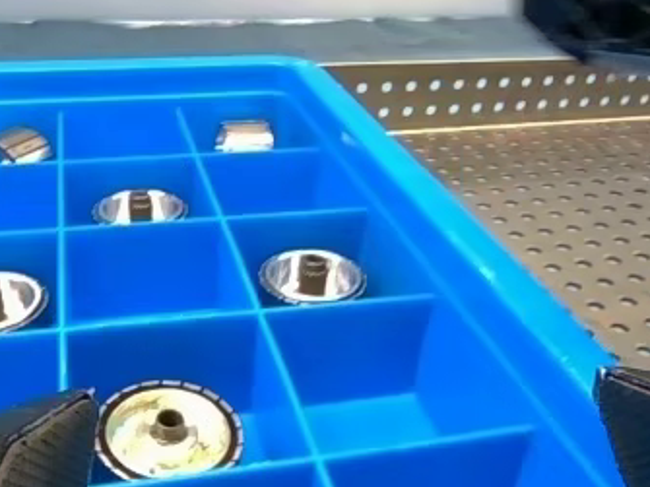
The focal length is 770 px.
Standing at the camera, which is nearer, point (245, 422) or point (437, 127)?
point (245, 422)

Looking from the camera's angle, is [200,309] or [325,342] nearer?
[325,342]

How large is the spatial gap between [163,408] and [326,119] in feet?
0.496

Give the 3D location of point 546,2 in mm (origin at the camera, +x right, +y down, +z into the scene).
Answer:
(58, -63, 210)

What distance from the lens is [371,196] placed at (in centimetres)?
25.8

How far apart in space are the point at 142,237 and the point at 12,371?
64 millimetres

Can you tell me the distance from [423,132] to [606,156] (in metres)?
0.108

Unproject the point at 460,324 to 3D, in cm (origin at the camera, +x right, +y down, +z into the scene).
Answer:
(3.5, 2.1, 20.0)

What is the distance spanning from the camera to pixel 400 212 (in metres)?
0.238

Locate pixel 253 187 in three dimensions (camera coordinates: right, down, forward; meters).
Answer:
(-0.028, -0.021, 0.296)

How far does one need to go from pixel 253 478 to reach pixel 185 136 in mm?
183

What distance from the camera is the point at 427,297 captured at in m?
0.212

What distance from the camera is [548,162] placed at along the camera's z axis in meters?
0.443

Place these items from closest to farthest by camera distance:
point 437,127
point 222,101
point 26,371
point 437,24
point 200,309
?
point 26,371 < point 200,309 < point 222,101 < point 437,127 < point 437,24

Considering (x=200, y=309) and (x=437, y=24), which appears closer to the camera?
(x=200, y=309)

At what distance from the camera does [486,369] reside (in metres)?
0.190

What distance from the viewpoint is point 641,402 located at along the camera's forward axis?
9.4 cm

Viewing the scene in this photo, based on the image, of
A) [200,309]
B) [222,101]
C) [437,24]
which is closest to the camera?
[200,309]

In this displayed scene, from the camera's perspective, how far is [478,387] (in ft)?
0.634

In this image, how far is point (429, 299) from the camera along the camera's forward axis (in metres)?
0.213

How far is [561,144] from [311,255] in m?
0.278

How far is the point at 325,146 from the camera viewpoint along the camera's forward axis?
0.299 metres

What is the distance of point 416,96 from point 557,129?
98 millimetres
